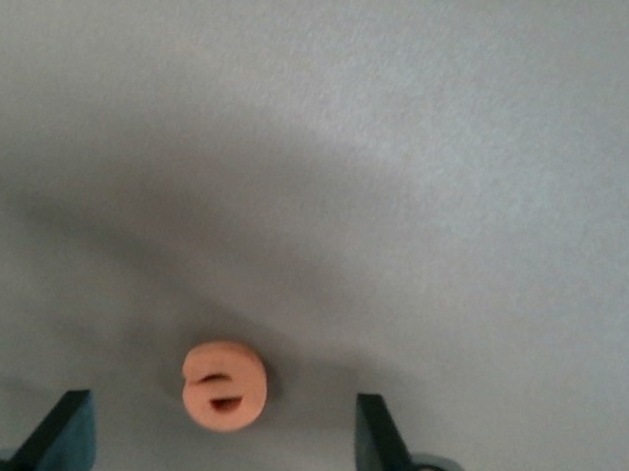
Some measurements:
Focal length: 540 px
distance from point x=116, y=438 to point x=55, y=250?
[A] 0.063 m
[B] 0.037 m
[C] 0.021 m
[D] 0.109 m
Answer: A
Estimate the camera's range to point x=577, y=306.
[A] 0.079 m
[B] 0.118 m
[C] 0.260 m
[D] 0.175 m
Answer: D
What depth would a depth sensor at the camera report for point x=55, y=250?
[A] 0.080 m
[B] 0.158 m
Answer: B
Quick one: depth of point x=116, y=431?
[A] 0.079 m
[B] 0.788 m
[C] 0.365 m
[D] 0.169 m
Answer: D
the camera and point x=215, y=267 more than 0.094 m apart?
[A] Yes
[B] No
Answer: A
